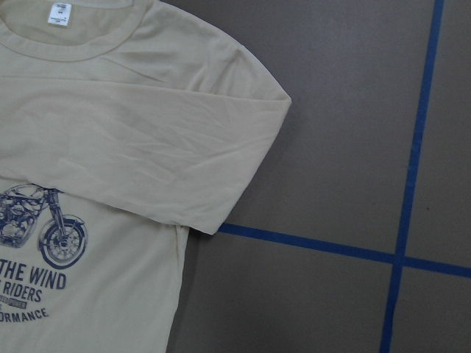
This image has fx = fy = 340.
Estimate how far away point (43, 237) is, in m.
0.35
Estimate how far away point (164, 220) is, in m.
0.34
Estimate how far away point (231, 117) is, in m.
0.35
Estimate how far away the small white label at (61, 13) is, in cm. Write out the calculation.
Real size ≈ 2.2 cm
Opposite edges: (50, 11), (69, 15)
Size in the image = √((69 - 50)² + (15 - 11)²) = 19 px
Distance = focal length × real size / size in the image = 340 × 2.2 / 19 = 39.4 cm
